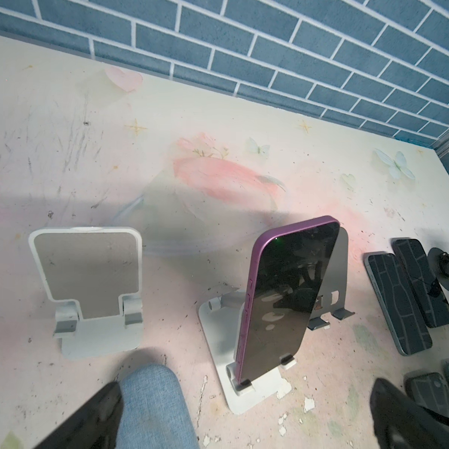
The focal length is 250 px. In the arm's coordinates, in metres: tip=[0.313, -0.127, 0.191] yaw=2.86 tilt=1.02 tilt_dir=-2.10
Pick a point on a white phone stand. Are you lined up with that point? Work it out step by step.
White phone stand: pixel (218, 330)
Going straight down, the gripper lands at: (175, 394)
Error right in the image ≈ 0.043 m
Error up in the image ≈ 0.057 m
Image right, in the arm's axes = (cos(yaw), sin(yaw)) = (cos(2.86), sin(2.86)) = (-0.961, 0.278)
Image up, in the arm's axes = (-sin(yaw), cos(yaw)) = (-0.278, -0.961)
Move = error right × image right + error up × image up = 0.043 × (-0.961, 0.278) + 0.057 × (-0.278, -0.961) = (-0.057, -0.043) m
New position = tip + move = (0.313, -0.127) + (-0.057, -0.043) = (0.256, -0.170) m
Distance to move = √((-0.057)² + (-0.043)²) = 0.071 m
Lined up (within 0.02 m)? 0.071 ≥ 0.02, so no
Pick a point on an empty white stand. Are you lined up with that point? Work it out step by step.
Empty white stand: pixel (87, 268)
Going straight down, the gripper lands at: (175, 394)
Error right in the image ≈ -0.081 m
Error up in the image ≈ 0.076 m
Image right, in the arm's axes = (cos(yaw), sin(yaw)) = (cos(2.86), sin(2.86)) = (-0.961, 0.278)
Image up, in the arm's axes = (-sin(yaw), cos(yaw)) = (-0.278, -0.961)
Move = error right × image right + error up × image up = -0.081 × (-0.961, 0.278) + 0.076 × (-0.278, -0.961) = (0.057, -0.096) m
New position = tip + move = (0.313, -0.127) + (0.057, -0.096) = (0.370, -0.223) m
Distance to move = √(0.057² + (-0.096)²) = 0.112 m
Lined up (within 0.02 m)? 0.112 ≥ 0.02, so no
